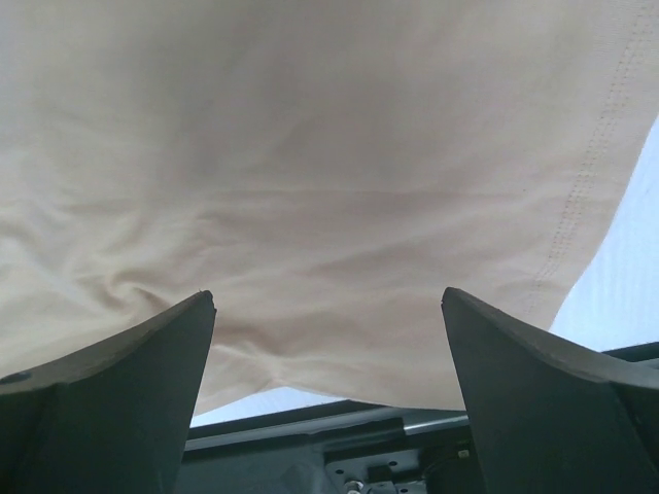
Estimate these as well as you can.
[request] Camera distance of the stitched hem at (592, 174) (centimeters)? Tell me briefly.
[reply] Looking through the camera, the stitched hem at (592, 174) is about 17.4 centimeters away.
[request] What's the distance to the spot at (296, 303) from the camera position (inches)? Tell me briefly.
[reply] From the lens, the spot at (296, 303) is about 8.6 inches away.
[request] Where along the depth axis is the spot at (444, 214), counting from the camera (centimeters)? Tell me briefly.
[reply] The distance from the camera to the spot at (444, 214) is 18.6 centimeters.
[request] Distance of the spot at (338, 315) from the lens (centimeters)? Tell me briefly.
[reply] The spot at (338, 315) lies at roughly 22.3 centimeters from the camera.
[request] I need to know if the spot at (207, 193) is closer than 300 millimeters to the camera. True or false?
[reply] true
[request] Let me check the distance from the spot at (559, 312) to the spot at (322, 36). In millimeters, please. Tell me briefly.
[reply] The real-world distance between the spot at (559, 312) and the spot at (322, 36) is approximately 189 millimeters.
